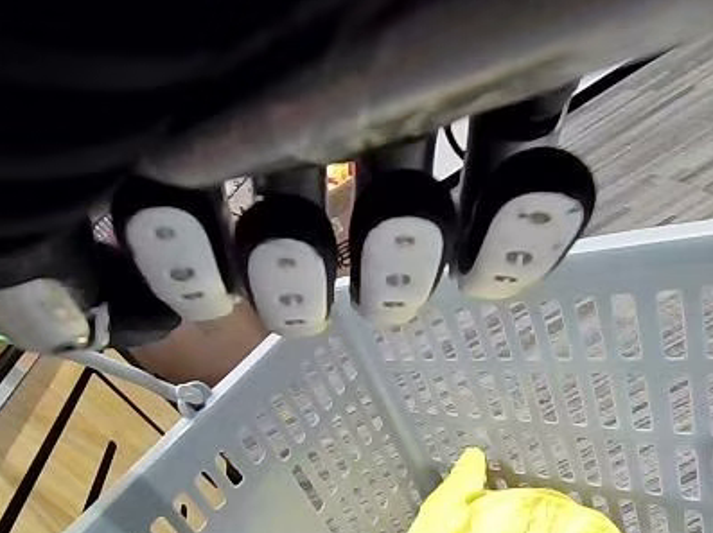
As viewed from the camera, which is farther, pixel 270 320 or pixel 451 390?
pixel 451 390

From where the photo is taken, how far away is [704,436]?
0.235 meters

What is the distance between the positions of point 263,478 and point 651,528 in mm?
190

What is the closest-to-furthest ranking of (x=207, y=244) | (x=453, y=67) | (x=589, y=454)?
(x=453, y=67) → (x=207, y=244) → (x=589, y=454)

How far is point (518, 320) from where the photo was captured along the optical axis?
0.254 metres

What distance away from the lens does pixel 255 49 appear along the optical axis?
0.056m

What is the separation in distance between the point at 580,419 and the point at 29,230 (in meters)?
0.258

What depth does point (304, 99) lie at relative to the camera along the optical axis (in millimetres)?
59

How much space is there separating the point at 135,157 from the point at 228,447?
0.719 feet

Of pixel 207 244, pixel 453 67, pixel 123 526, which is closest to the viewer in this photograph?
pixel 453 67

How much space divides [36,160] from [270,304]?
4.5cm

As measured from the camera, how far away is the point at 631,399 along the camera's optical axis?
0.243m

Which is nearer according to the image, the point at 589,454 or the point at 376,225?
the point at 376,225

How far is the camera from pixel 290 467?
0.916 feet

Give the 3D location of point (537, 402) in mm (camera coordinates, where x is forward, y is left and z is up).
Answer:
(272, -88, -67)

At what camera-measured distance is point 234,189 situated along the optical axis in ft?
0.265

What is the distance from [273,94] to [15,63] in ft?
0.081

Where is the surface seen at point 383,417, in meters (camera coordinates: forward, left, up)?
(0.331, -0.017, -0.093)

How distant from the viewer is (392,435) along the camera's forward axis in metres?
0.336

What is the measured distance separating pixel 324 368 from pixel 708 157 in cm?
138.2

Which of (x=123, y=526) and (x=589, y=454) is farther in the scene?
(x=589, y=454)

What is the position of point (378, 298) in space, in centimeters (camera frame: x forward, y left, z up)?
(9.9, -0.4, -0.6)

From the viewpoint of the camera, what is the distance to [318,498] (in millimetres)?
290
